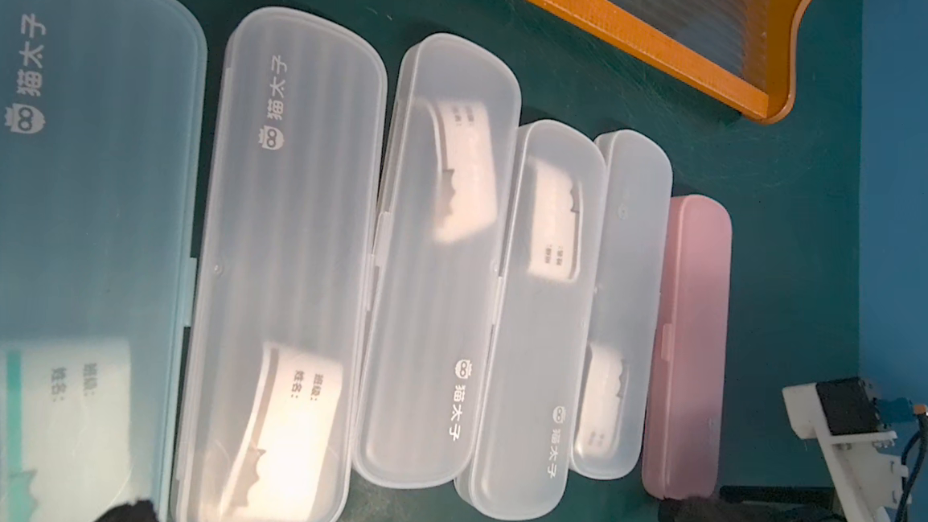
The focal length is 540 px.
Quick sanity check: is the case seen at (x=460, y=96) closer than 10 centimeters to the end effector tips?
Nope.
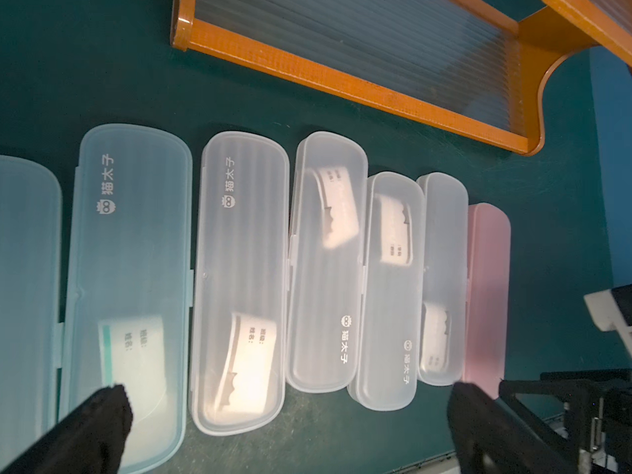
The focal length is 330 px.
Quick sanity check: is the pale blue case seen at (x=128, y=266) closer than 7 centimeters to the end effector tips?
Nope.
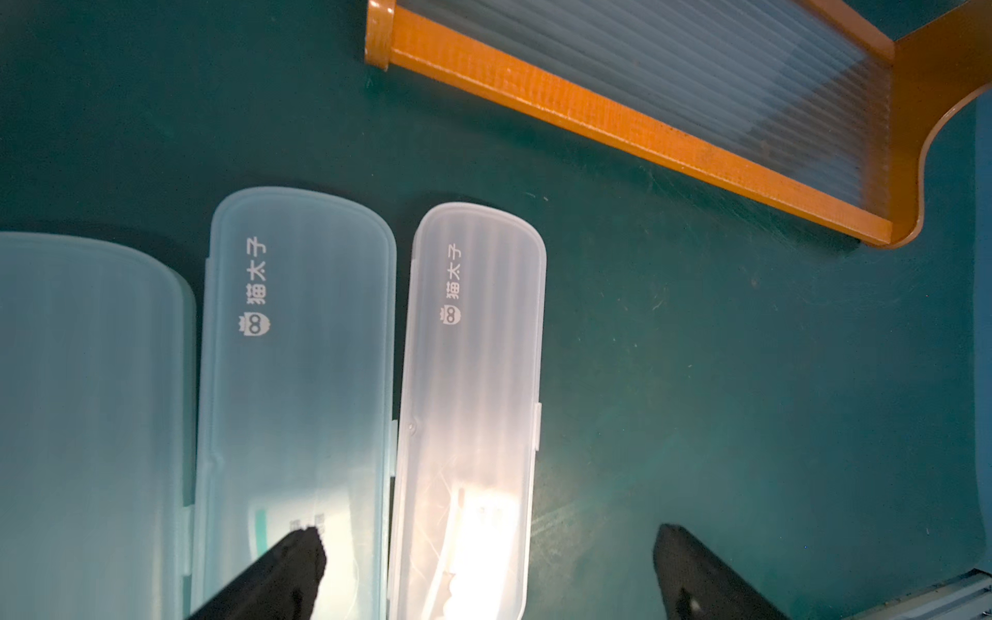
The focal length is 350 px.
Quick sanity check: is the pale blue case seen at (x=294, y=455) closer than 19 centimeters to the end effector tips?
Yep.
